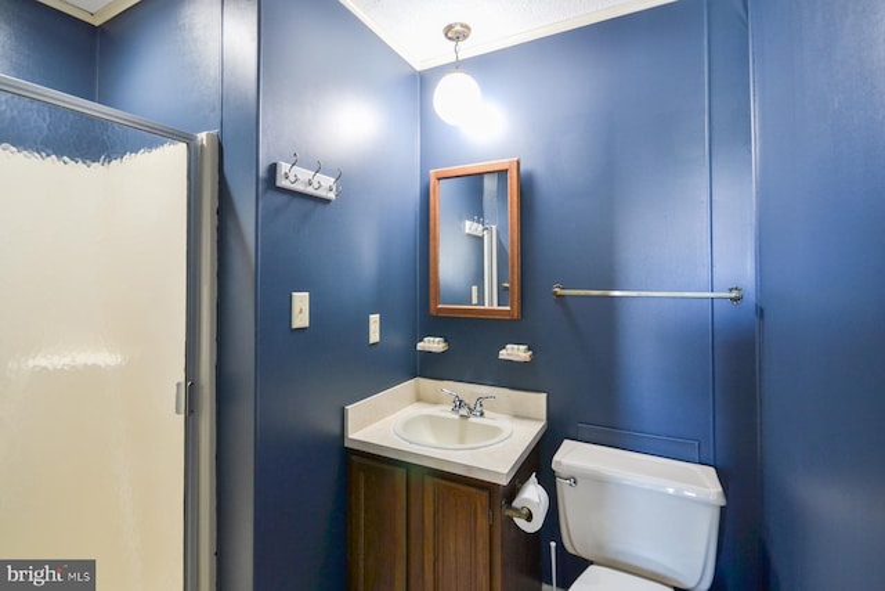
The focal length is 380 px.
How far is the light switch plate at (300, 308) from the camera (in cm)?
124.3
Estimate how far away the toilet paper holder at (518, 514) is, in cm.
120.6
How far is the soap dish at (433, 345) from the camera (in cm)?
177.9
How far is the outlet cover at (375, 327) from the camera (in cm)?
158.9
